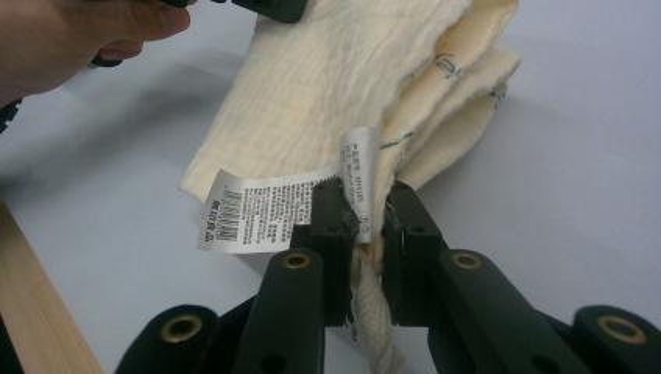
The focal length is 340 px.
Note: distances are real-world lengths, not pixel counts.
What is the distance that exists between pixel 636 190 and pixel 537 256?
48 millimetres

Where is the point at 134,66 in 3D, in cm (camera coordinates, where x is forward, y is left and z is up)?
(31.4, 18.2, 11.4)

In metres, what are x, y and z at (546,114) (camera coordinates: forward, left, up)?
(0.164, -0.106, 0.036)

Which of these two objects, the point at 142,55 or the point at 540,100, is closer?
the point at 540,100

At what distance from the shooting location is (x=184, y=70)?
0.936ft

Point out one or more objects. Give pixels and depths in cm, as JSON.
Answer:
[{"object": "care label", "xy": [265, 211], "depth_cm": 13.3}]

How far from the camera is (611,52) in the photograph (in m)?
0.17

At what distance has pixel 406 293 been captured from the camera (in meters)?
0.08

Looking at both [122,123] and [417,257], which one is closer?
[417,257]

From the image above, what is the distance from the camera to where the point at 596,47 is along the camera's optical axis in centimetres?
17.2

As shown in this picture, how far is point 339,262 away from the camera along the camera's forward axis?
0.08 m

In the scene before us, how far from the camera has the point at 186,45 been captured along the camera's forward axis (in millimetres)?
304

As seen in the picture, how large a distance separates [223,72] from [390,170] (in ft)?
0.71

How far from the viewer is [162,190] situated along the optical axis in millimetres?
227

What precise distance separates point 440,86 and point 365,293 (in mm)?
69

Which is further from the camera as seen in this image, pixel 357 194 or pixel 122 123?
pixel 122 123

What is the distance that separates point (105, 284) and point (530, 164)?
245mm

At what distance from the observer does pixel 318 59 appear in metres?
0.17
